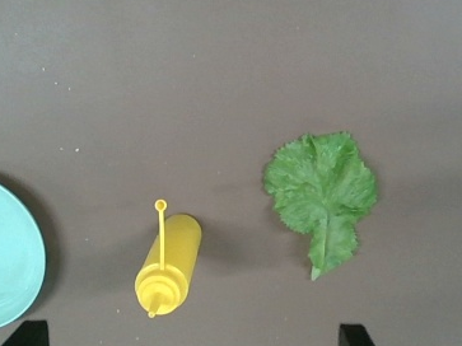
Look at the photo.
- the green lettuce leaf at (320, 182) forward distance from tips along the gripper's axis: 0.380 m
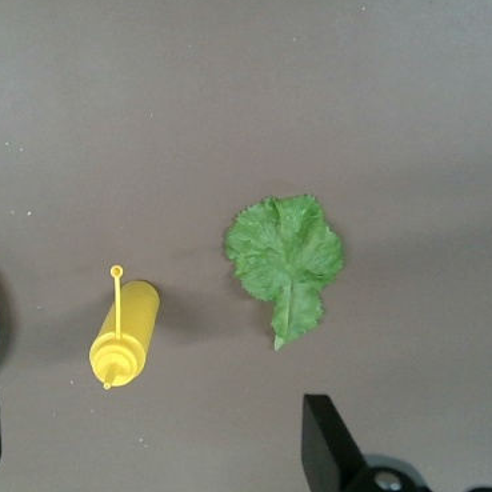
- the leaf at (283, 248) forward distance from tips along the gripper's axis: 0.380 m
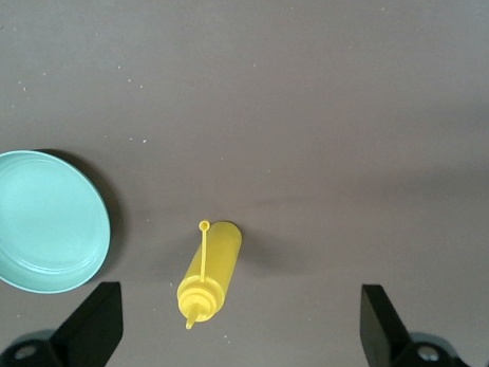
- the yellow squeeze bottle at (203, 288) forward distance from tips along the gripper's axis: 0.098 m
